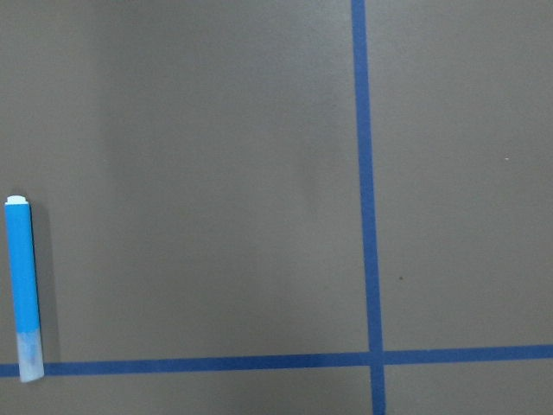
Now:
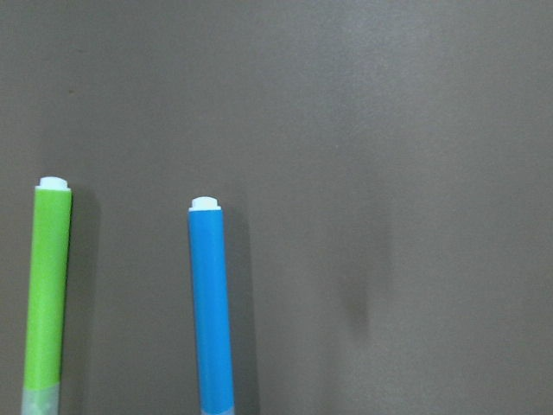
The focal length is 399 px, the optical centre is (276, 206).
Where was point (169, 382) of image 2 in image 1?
[1, 312]
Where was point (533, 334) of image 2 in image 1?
[229, 279]
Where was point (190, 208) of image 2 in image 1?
[6, 203]
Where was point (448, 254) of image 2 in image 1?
[174, 228]
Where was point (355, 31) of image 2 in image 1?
[113, 83]
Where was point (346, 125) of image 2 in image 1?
[108, 146]
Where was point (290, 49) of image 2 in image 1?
[72, 96]
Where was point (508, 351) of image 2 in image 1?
[213, 291]
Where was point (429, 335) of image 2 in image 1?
[162, 280]
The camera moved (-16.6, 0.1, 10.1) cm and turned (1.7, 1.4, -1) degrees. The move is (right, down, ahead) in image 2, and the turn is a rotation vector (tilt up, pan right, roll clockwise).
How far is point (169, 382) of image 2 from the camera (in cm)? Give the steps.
Same point in image 1: (1, 312)
Lens distortion: small
Corrected for the turn = (1, 312) rotated by (-1.7, -1.4, 1) degrees = (-18, 322)
Disparity in x = -18 - 169 = -187 px
Pixels from centre = -18 - 276 = -294 px
Depth = (focal length * move right - pixels from centre * move ahead) / disparity = (399 * (-16.6) - (-294) * 10.1) / (-187) = (-6623.4 - (-2969.4)) / (-187) = -3654 / (-187) = 19.5 cm
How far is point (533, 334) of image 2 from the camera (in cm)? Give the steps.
Same point in image 1: (229, 279)
Lens distortion: small
Corrected for the turn = (229, 279) rotated by (-1.7, -1.4, 1) degrees = (217, 291)
Disparity in x = 217 - 533 = -316 px
Pixels from centre = 217 - 276 = -59 px
Depth = (focal length * move right - pixels from centre * move ahead) / disparity = (399 * (-16.6) - (-59) * 10.1) / (-316) = (-6623.4 - (-595.9)) / (-316) = -6027.5 / (-316) = 19.1 cm
